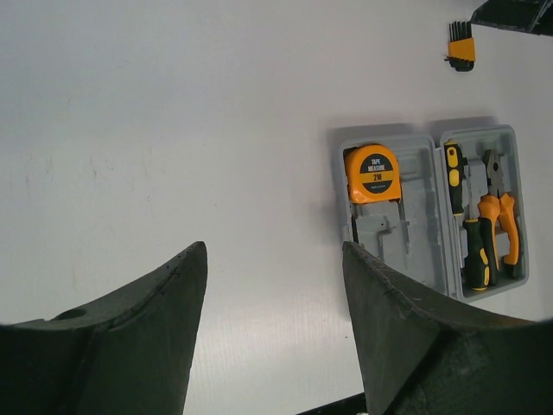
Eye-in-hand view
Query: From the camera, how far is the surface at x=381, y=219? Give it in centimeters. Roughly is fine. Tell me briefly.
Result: 36 cm from the camera.
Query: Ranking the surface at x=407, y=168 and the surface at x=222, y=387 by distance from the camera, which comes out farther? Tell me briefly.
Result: I think the surface at x=407, y=168.
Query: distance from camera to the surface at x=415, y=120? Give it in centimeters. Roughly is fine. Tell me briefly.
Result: Estimated at 39 cm.
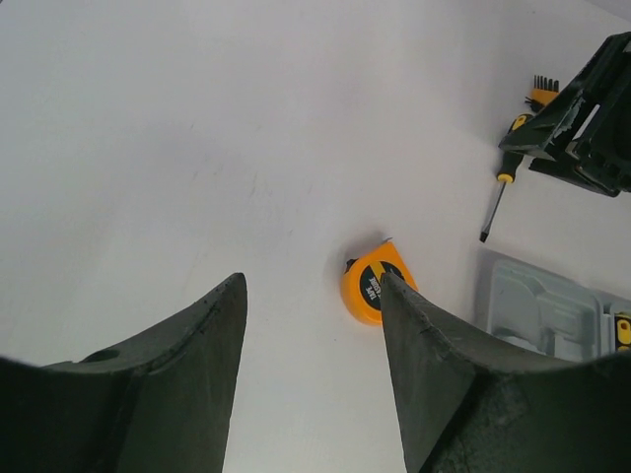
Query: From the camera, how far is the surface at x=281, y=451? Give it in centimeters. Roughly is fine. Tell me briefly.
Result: 27 cm from the camera.
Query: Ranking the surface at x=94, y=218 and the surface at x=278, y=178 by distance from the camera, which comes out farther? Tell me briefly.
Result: I think the surface at x=278, y=178.
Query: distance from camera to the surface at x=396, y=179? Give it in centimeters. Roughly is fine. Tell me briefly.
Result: Estimated at 36 cm.
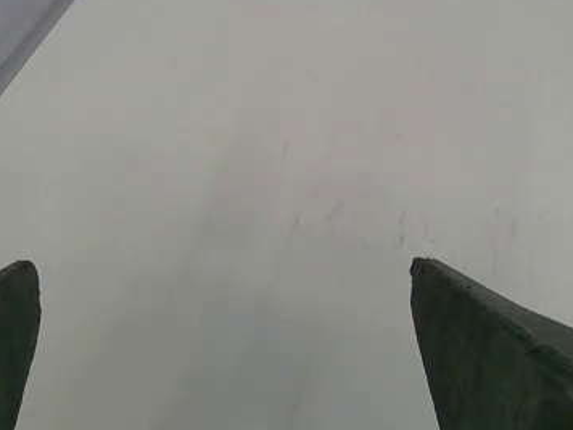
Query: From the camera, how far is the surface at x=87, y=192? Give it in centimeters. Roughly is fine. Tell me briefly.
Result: 31 cm from the camera.
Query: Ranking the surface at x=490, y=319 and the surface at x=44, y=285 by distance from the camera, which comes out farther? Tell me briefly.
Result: I think the surface at x=44, y=285.
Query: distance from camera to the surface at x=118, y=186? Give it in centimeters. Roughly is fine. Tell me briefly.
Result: Estimated at 31 cm.
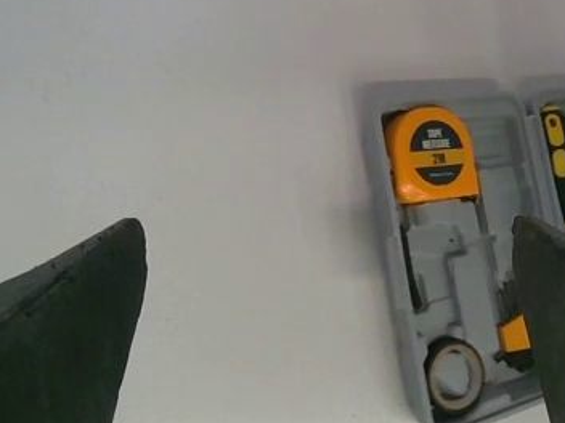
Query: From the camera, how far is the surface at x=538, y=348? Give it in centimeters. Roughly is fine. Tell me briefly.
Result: 13 cm from the camera.
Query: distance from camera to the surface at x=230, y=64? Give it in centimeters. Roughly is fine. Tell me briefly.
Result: Estimated at 36 cm.
